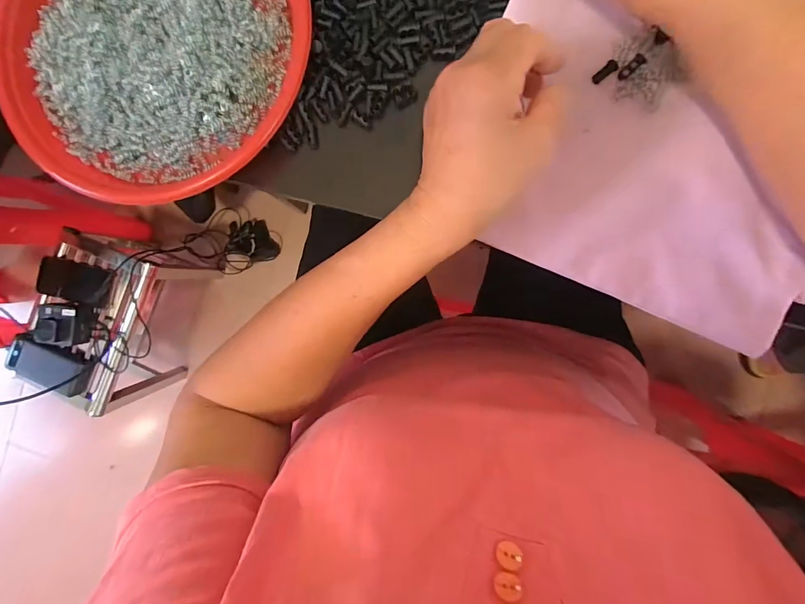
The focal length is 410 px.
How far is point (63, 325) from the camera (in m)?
0.750
